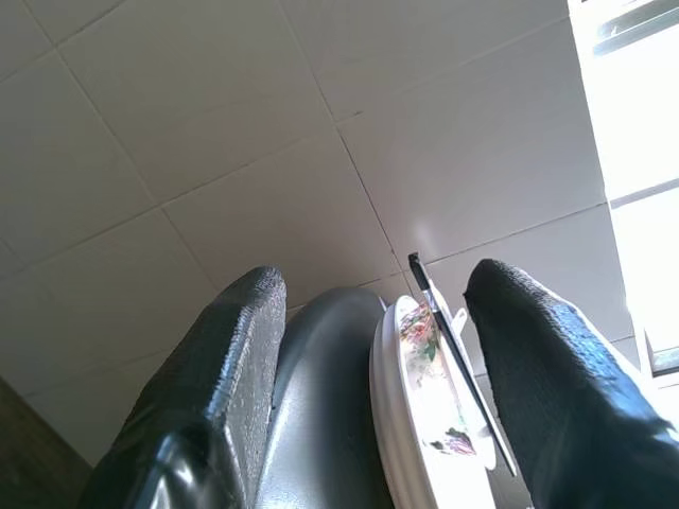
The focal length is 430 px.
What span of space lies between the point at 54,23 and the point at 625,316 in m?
0.737

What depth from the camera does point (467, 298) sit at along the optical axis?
0.106 metres

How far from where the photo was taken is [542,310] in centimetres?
7.2

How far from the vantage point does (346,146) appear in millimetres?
472

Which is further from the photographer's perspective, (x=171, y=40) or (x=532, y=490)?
(x=171, y=40)

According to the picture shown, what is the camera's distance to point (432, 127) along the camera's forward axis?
17.87 inches

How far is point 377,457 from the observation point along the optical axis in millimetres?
269

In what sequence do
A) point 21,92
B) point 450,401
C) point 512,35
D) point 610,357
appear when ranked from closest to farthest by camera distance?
1. point 610,357
2. point 450,401
3. point 512,35
4. point 21,92

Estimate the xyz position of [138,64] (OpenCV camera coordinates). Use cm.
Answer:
(-21.4, -19.4, 44.9)

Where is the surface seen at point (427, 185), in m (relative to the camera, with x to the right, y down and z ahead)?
(0.097, -0.071, 0.483)

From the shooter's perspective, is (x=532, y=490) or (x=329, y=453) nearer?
(x=532, y=490)

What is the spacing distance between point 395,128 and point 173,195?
275 mm

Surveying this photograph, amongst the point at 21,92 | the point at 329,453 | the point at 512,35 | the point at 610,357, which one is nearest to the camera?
the point at 610,357

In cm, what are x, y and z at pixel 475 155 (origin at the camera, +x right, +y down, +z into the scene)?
(14.6, -10.1, 46.4)

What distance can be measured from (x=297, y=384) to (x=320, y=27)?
0.346m

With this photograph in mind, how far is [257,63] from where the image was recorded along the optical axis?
43.7cm

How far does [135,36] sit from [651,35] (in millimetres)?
547

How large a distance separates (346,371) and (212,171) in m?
0.315

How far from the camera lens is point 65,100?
1.559ft

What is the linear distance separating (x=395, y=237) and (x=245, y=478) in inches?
18.15

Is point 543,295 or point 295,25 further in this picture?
point 295,25

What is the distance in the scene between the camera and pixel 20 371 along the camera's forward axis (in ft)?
2.417

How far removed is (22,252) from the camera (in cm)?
58.2
